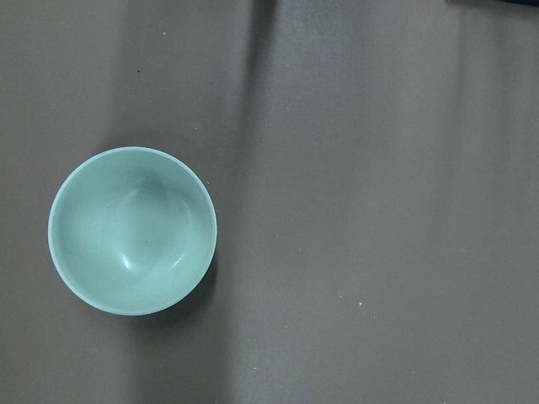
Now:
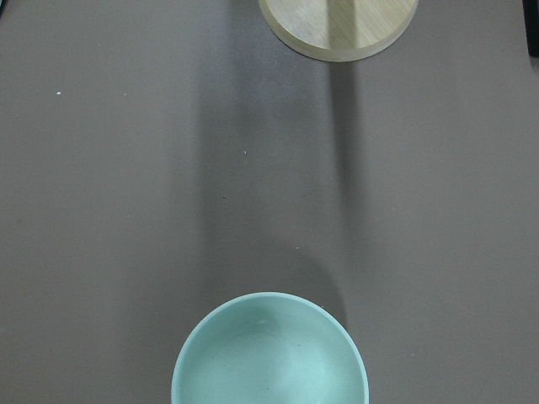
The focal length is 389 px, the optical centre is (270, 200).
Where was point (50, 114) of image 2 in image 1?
out of view
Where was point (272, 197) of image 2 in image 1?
[181, 78]
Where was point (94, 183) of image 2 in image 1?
[22, 36]
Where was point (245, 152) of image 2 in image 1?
[164, 33]
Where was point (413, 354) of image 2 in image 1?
[277, 236]
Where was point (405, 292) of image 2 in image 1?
[282, 183]
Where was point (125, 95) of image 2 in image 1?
out of view
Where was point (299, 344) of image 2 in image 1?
[179, 209]
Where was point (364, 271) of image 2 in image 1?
[250, 159]
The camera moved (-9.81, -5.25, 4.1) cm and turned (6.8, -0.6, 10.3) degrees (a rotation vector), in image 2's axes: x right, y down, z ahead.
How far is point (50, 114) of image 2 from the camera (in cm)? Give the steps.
Match in image 1: out of view, so can't triangulate
Depth by eye ≈ 35.9 cm
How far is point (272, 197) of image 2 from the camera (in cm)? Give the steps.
Match in image 1: (181, 78)
Lens distortion: small
Corrected for the turn = (181, 78) rotated by (-6.8, 0.6, -10.3) degrees = (172, 144)
Shift in x = 172 - 272 = -100 px
Pixels from centre = 172 - 270 = -98 px
Depth = (focal length * move right - pixels from centre * move ahead) / shift = (389 * (-9.81) - (-98) * 4.1) / (-100) = (-3816.09 - (-401.8)) / (-100) = -3414.29 / (-100) = 34.1 cm
